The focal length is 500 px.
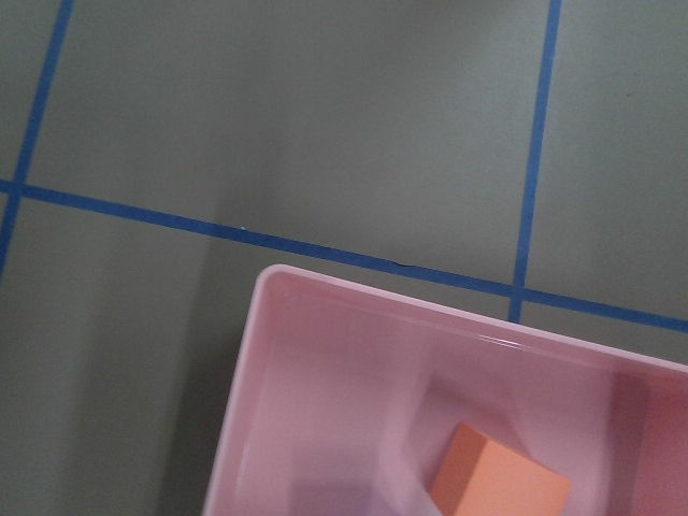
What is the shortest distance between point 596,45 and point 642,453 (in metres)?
0.349

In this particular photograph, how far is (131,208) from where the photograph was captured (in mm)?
412

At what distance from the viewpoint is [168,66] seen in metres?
0.425

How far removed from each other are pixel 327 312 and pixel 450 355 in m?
0.107

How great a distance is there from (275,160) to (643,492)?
40.5 cm

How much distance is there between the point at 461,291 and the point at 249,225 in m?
0.185

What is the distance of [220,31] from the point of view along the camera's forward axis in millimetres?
430

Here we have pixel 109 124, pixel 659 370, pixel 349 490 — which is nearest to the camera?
pixel 659 370

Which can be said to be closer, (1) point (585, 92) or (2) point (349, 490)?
(2) point (349, 490)

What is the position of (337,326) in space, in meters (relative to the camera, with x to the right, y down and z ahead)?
(-0.006, 0.054, 0.405)

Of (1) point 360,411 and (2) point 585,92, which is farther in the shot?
(2) point 585,92

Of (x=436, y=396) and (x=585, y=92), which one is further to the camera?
(x=585, y=92)

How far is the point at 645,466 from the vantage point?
0.402 m

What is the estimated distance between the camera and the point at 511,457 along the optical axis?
0.352 metres

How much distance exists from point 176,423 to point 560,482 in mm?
291

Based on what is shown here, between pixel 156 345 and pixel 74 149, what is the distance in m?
0.178

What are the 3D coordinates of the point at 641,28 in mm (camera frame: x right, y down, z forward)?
(265, -207, 443)

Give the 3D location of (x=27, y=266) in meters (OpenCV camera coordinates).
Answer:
(-0.258, 0.005, 0.405)

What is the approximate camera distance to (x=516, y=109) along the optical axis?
0.432m

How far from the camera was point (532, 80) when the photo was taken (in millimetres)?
435

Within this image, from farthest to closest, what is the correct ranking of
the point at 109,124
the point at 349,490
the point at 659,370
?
the point at 109,124 > the point at 349,490 > the point at 659,370

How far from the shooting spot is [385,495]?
0.394 metres

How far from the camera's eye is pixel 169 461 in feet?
1.294
